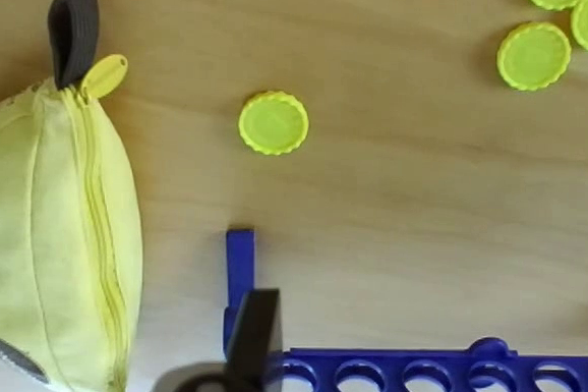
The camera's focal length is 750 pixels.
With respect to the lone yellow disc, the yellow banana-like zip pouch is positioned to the left in the frame.
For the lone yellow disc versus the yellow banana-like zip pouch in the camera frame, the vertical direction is up.
